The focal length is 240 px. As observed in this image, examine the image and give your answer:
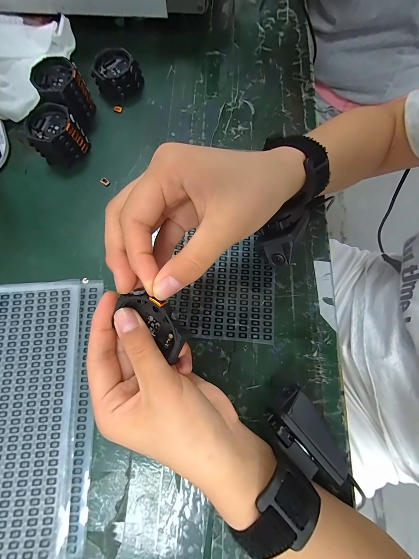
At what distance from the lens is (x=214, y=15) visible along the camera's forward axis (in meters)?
0.366

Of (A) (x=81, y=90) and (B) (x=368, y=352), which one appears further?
(B) (x=368, y=352)

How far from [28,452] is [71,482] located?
0.044 m

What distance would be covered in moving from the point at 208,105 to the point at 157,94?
0.233ft

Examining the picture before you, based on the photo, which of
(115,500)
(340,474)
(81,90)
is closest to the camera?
(340,474)

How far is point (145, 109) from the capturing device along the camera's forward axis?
315 mm

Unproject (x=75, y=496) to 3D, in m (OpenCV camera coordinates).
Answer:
(-0.110, 0.178, 0.196)

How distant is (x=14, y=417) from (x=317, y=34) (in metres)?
0.653

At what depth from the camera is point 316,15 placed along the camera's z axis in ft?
1.242

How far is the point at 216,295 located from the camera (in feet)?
0.802

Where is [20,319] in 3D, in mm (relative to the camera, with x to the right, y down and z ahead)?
(-182, 39, 230)

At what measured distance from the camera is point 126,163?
291 millimetres

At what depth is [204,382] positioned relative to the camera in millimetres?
189

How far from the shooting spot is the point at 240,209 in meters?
0.137

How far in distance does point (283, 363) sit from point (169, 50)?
0.448 metres

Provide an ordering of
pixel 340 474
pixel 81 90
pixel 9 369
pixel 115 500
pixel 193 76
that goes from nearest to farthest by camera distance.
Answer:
pixel 340 474 → pixel 115 500 → pixel 9 369 → pixel 81 90 → pixel 193 76

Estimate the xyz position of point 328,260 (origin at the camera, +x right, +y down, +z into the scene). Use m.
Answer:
(0.128, -0.020, 0.257)

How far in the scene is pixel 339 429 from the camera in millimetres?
214

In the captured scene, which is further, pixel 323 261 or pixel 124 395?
pixel 323 261

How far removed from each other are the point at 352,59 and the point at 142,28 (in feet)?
1.113

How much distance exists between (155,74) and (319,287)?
363mm

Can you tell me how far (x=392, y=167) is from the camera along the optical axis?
274mm
